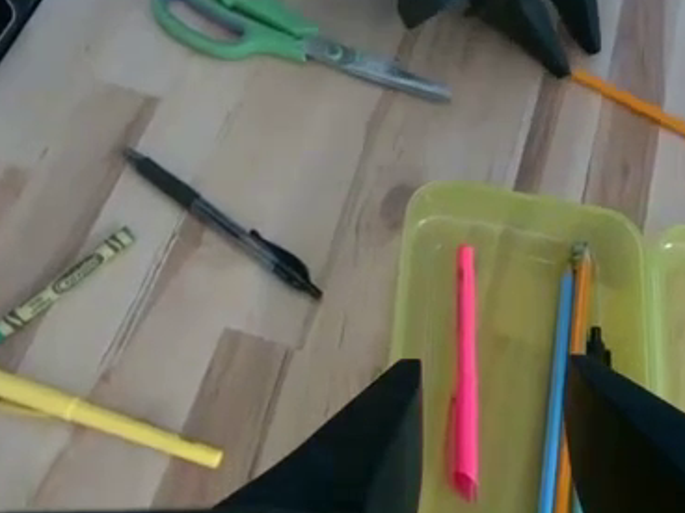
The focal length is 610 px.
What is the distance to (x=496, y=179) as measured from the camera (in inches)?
14.50

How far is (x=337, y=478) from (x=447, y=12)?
0.406m

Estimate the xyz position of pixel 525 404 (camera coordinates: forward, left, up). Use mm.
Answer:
(317, -100, -81)

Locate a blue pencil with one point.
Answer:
[553, 434]

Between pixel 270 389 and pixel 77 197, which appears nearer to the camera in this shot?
pixel 270 389

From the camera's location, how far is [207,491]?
0.304m

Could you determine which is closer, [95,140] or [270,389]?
[270,389]

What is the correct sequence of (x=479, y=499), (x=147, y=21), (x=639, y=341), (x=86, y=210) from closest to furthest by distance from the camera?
(x=479, y=499) → (x=639, y=341) → (x=86, y=210) → (x=147, y=21)

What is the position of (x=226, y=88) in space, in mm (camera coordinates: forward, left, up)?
(386, 69, 103)

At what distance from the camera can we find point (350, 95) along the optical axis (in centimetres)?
38.7

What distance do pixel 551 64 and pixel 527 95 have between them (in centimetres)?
2.9

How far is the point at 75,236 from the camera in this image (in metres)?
0.350

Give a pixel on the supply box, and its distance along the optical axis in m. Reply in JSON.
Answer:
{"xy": [507, 242], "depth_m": 0.351}

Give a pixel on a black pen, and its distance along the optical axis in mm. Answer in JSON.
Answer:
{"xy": [222, 222], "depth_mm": 351}

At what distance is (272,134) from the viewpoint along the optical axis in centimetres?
37.6

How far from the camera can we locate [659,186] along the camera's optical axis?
368mm

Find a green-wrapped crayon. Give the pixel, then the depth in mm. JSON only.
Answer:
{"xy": [56, 290], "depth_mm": 334}

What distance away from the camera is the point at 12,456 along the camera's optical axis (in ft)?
1.017

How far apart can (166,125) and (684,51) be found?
35.7 cm

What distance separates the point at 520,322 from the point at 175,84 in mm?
251

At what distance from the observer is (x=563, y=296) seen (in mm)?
334

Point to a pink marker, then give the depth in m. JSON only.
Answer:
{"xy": [464, 370], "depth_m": 0.312}

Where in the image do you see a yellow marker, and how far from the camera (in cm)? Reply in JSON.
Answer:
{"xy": [79, 413], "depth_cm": 31.1}
